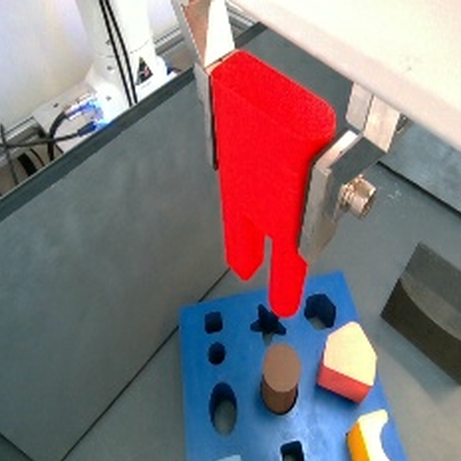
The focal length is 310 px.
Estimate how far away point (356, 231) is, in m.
0.533
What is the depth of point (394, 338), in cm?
44.1
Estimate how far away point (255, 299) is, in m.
0.417
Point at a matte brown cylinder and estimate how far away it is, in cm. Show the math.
Position in the image: (281, 366)
Edge pixels: (264, 377), (299, 381)
Span in pixels = √((299 − 264)² + (381 − 377)²) = 35 px
Real span ≈ 3.6 cm
Distance from the camera = focal length × real span ÷ span in pixels = 310 × 3.6 ÷ 35 = 31.9 cm
